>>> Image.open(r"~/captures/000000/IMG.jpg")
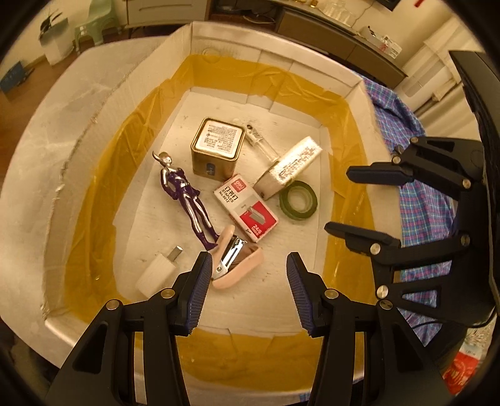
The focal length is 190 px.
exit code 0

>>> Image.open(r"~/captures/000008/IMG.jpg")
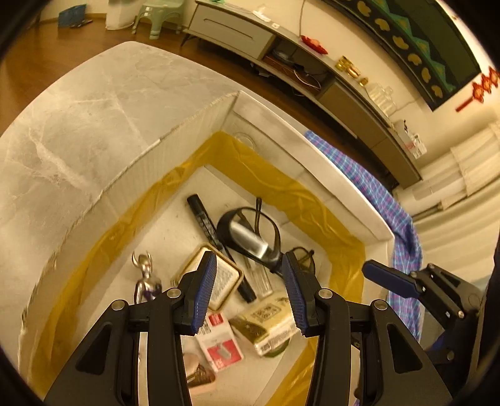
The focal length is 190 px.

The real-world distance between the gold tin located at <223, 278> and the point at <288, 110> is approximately 136 centimetres.
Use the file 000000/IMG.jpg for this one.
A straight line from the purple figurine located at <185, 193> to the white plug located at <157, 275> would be 8 centimetres long.
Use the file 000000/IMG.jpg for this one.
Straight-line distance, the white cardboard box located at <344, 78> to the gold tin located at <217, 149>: 19 centimetres.
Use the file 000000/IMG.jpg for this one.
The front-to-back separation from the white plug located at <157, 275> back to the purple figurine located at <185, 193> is 3 centimetres.
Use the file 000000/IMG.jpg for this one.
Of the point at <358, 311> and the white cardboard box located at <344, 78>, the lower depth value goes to the point at <358, 311>.
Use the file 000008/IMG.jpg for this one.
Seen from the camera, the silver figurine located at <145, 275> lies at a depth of 15 centimetres.
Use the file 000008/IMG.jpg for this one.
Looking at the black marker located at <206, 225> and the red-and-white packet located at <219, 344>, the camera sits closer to the red-and-white packet.
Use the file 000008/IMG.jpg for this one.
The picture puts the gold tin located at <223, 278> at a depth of 15 centimetres.
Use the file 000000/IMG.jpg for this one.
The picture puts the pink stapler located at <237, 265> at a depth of 18 centimetres.
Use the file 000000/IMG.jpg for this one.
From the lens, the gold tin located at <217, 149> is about 18 centimetres away.
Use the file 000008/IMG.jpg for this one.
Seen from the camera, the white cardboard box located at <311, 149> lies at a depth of 15 centimetres.
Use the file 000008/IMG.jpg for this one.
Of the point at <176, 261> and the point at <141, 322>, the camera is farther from the point at <176, 261>.
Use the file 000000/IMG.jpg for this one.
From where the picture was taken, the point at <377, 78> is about 111 centimetres away.
